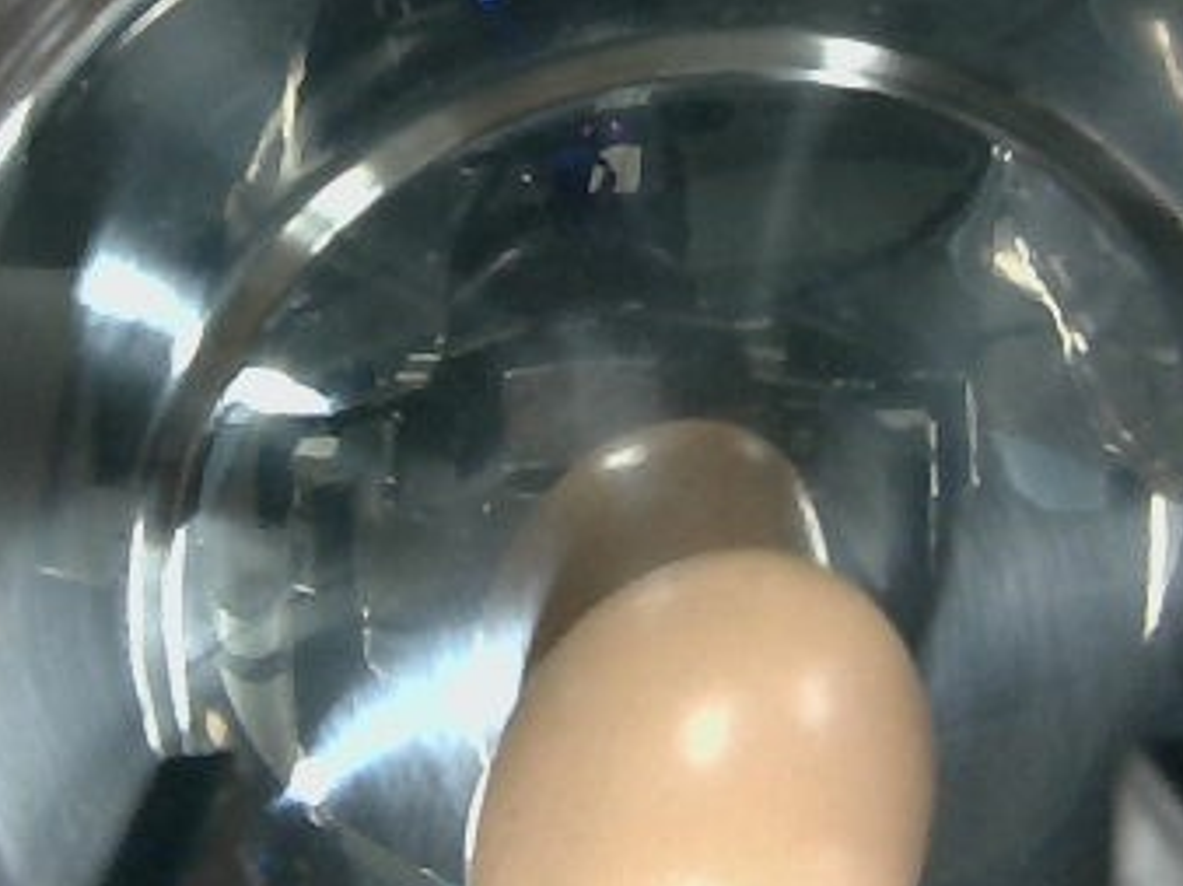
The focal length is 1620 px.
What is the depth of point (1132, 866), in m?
0.15
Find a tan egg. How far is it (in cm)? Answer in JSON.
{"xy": [698, 831], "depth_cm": 14.6}
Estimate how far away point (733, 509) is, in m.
0.18
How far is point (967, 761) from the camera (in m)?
0.20
